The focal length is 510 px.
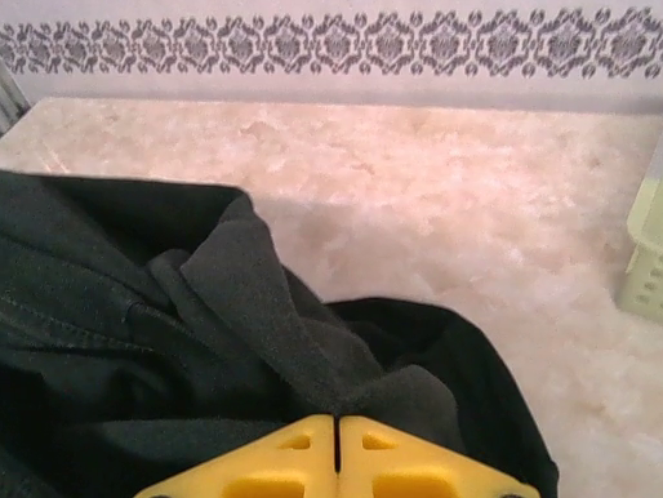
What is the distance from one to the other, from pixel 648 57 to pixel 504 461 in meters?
0.425

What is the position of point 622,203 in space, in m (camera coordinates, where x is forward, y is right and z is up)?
(0.453, 0.261, 0.041)

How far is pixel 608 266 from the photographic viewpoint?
0.412 meters

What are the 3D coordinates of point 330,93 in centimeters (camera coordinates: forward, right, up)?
(62.1, -0.1, 19.0)

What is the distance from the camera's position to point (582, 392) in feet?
1.138

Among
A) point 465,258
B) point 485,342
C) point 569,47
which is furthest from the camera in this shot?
point 569,47

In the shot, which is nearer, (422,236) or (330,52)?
(422,236)

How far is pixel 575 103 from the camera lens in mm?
552

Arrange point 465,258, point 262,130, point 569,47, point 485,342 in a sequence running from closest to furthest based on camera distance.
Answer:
point 485,342, point 465,258, point 569,47, point 262,130

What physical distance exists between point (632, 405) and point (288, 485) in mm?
345

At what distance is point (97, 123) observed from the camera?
26.32 inches

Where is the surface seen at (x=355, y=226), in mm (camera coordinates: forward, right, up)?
(480, 22, 21)

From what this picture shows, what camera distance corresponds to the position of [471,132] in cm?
54.7

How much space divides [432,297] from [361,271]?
0.217 ft

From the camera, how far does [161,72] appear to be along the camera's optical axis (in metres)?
0.660

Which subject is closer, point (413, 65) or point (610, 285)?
point (610, 285)

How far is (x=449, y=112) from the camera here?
0.575 metres

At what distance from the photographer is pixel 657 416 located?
33.0 centimetres

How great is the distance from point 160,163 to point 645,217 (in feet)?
1.595

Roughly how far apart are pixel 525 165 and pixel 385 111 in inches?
6.97

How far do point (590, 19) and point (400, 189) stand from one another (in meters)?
0.244

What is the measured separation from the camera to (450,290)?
1.371 ft

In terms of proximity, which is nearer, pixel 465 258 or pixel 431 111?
pixel 465 258
